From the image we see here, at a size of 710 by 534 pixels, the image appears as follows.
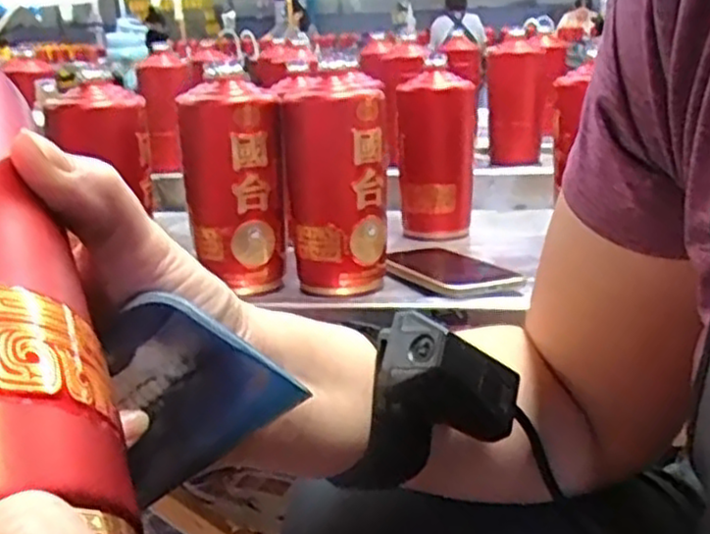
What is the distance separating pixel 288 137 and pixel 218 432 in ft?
1.346

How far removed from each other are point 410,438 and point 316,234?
1.057 ft

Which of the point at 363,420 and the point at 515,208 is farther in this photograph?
the point at 515,208

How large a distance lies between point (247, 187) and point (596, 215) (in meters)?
0.353

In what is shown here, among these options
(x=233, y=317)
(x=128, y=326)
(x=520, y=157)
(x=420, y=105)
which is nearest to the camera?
(x=128, y=326)

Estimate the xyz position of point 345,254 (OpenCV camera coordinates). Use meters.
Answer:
(-0.008, -0.010, 0.609)

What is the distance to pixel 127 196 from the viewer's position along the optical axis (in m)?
0.224

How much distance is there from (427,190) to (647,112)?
1.754 feet

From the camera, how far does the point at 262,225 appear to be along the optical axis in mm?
618

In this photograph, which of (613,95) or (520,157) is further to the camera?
(520,157)

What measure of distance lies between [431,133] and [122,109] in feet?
1.071

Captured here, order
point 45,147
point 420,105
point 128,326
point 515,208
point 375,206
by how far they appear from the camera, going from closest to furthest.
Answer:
1. point 45,147
2. point 128,326
3. point 375,206
4. point 420,105
5. point 515,208

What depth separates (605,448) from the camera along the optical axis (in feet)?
1.222

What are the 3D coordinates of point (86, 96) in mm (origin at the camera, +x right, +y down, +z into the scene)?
(-228, -145, 635)

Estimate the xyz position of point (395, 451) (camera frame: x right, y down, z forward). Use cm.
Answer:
(1.7, 7.7, 31.1)

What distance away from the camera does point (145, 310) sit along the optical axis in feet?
0.772

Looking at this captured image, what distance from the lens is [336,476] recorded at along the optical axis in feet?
0.992

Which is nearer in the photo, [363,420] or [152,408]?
[152,408]

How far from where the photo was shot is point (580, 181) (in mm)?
322

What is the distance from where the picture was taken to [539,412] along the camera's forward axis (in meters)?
0.364

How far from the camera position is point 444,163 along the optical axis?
2.634 feet

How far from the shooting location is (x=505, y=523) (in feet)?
1.242

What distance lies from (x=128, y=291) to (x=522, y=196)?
83.2cm
